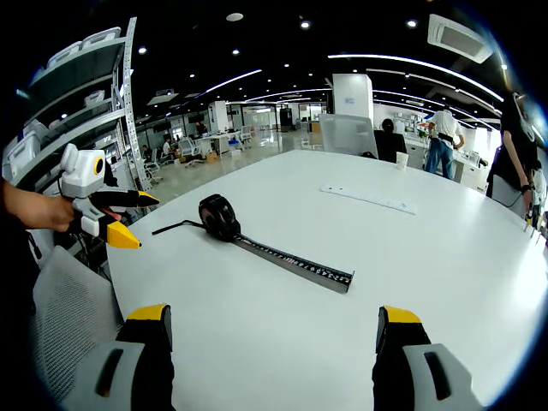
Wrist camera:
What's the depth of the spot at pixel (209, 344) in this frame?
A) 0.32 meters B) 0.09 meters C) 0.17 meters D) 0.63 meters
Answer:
C
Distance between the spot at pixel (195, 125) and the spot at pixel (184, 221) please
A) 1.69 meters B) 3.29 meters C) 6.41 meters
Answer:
C
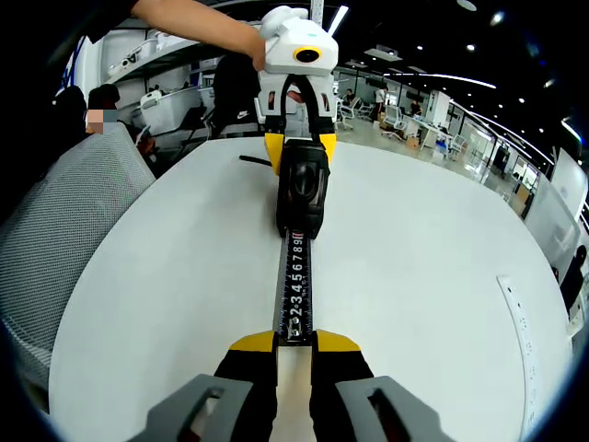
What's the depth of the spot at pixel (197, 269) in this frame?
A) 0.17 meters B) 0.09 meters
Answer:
A
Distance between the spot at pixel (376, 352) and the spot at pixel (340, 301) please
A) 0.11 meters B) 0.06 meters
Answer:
B
